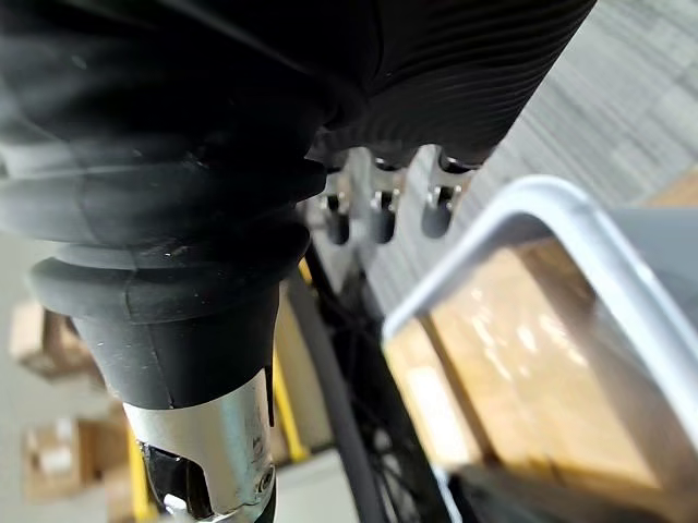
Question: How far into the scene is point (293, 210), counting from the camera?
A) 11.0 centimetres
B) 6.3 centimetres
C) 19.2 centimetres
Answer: B)

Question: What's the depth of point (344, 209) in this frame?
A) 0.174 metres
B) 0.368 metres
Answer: A)

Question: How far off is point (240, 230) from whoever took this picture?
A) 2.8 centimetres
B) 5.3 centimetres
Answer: B)

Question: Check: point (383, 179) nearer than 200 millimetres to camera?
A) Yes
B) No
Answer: A)

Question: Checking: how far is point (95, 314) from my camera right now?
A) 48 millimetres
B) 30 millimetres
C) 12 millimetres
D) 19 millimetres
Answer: A)

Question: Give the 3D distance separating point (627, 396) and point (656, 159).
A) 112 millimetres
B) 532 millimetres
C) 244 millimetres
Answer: B)

